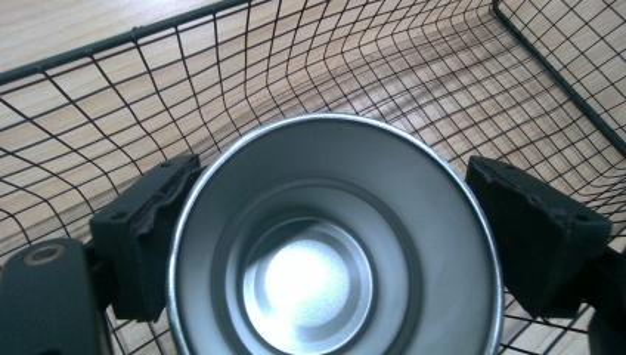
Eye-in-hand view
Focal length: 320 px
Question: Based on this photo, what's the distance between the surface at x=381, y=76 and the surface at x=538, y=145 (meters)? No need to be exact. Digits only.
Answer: 0.11

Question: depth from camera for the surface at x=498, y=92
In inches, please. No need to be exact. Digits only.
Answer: 8

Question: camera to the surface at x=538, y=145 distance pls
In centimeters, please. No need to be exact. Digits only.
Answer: 20

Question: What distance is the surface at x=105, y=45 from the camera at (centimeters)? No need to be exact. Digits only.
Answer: 9

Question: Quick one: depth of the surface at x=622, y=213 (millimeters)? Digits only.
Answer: 193

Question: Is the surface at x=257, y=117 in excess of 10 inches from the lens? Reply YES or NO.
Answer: NO.

